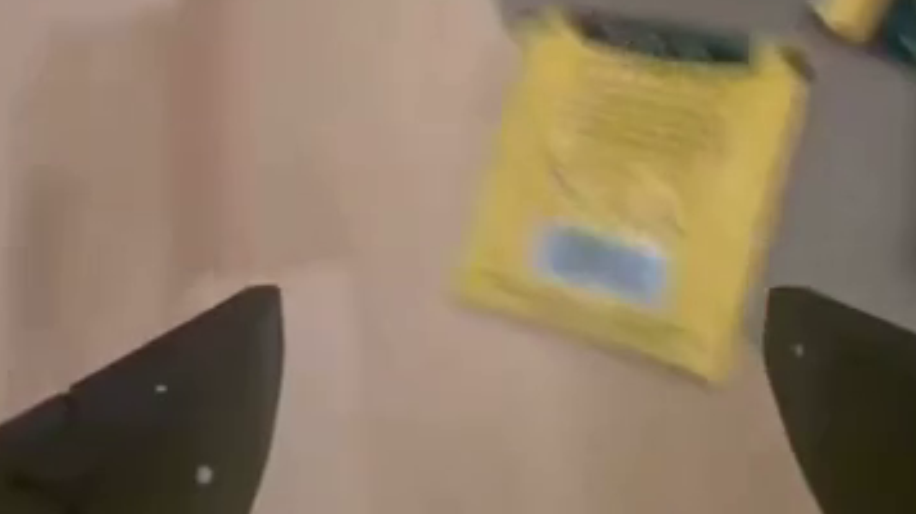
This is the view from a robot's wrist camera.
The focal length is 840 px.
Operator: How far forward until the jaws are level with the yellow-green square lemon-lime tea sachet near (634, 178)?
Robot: About 80mm.
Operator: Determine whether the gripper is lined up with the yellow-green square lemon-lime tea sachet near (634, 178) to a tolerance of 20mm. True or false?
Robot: False.
